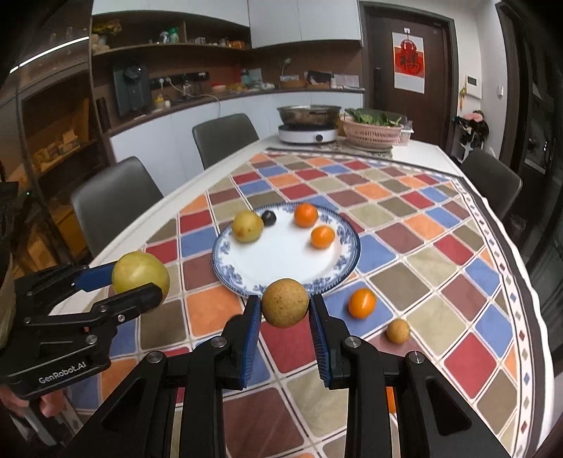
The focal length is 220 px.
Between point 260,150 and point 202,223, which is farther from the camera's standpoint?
point 260,150

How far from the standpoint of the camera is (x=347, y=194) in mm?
443

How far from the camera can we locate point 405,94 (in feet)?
5.122

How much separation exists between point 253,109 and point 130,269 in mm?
1839

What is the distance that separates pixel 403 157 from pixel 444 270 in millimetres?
555

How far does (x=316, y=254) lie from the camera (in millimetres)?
304

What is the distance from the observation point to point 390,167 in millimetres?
572

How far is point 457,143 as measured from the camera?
142.5cm

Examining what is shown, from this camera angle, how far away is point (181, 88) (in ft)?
3.971

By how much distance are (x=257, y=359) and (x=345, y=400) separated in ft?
0.315

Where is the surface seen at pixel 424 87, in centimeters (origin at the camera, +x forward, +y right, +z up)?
(141.5, 140.0, 156.3)

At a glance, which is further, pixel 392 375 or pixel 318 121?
pixel 318 121

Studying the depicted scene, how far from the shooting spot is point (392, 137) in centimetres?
62.6

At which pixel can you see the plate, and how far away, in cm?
(347, 261), 27.7 cm

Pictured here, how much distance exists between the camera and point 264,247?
1.071 feet

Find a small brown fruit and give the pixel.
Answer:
(285, 303)

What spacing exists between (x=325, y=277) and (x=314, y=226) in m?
0.114

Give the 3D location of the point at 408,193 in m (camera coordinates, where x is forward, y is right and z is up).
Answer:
(0.437, 0.288, 0.113)

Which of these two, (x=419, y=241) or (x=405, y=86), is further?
(x=405, y=86)
